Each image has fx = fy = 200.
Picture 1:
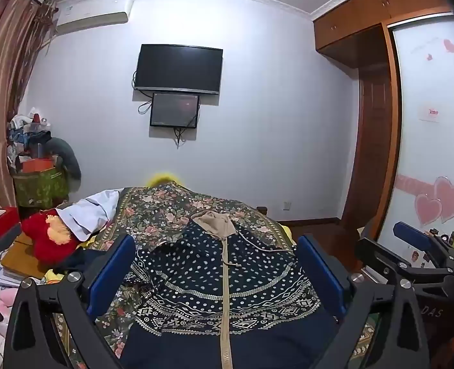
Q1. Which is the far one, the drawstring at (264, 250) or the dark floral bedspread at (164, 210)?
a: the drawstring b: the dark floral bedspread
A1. b

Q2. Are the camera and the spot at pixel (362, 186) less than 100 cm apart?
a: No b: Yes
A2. a

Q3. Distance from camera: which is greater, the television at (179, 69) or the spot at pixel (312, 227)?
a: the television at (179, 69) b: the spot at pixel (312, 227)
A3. b

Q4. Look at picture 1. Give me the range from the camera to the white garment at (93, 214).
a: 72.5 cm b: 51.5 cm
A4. a

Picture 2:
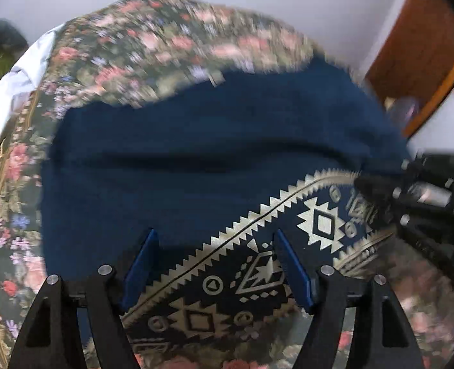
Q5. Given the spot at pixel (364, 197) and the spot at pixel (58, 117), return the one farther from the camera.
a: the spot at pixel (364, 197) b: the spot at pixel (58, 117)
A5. b

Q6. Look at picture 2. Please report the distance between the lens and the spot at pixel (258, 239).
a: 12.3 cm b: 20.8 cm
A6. a

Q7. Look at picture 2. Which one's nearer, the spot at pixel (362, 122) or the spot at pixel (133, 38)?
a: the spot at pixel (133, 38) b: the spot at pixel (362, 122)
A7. b

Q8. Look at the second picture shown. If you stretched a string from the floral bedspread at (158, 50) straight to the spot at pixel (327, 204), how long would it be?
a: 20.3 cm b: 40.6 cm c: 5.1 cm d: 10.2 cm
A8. b

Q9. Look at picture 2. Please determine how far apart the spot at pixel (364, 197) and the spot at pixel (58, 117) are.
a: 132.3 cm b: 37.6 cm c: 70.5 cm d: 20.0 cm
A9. b

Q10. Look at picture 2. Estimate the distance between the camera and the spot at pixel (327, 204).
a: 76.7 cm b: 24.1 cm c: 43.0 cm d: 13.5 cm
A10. d

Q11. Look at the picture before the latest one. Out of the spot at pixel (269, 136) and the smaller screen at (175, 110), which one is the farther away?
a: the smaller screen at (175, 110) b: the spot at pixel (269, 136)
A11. b

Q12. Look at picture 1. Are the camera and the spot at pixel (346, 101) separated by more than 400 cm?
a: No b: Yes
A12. a

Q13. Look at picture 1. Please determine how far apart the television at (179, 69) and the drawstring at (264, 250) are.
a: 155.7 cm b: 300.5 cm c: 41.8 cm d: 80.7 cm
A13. a

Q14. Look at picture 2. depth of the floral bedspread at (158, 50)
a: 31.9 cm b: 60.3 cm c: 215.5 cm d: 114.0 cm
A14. a

